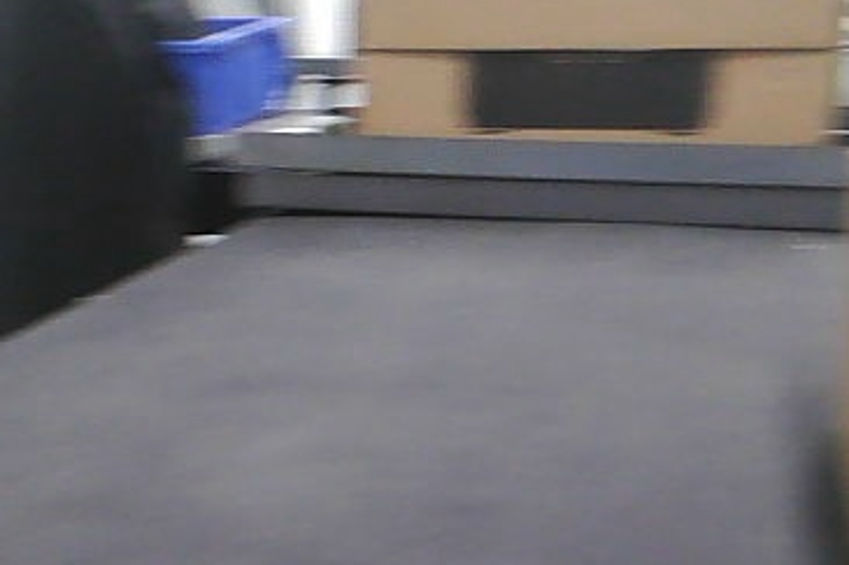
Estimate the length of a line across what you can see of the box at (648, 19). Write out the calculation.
True size ≈ 46.8 cm
Edge pixels: (361, 19), (838, 19)
Apparent size = 838 - 361 = 477 px
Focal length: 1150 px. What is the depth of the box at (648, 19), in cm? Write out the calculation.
Distance = focal length * true size / apparent size = 1150 * 46.8 / 477 = 112.8 cm
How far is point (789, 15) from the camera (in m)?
1.110
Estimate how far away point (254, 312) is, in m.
0.872
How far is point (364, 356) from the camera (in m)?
0.767
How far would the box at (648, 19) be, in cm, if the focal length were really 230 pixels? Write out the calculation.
Distance = focal length * true size / apparent size = 230 * 46.8 / 477 = 22.6 cm
